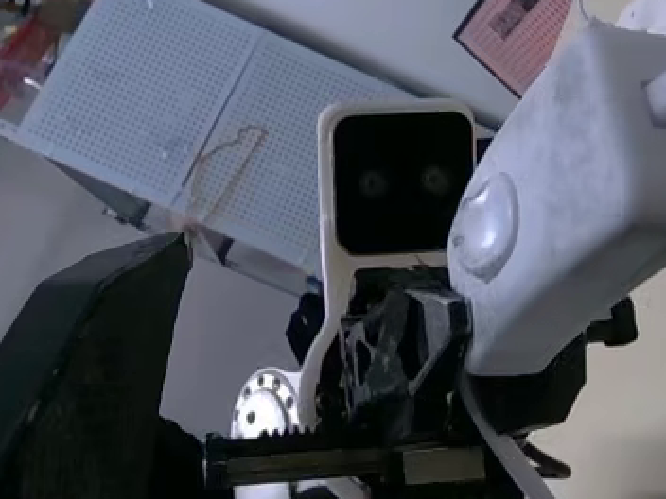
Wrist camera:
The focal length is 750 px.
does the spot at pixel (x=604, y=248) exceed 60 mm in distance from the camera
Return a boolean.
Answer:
true
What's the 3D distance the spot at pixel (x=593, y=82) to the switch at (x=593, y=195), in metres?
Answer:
0.012 m
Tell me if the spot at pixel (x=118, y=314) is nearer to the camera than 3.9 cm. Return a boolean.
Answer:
false
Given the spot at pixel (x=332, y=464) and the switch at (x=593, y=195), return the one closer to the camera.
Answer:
the switch at (x=593, y=195)
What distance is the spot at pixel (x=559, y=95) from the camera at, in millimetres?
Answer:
85 mm
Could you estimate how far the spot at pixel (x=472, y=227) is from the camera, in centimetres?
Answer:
10.4 cm
